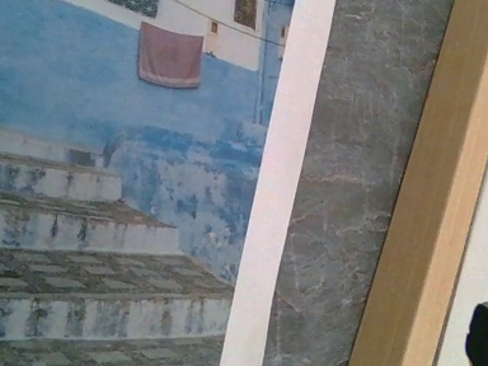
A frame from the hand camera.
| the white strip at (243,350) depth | 7.0 in |
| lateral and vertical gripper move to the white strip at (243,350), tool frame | right: 0.3 in, down: 2.8 in |
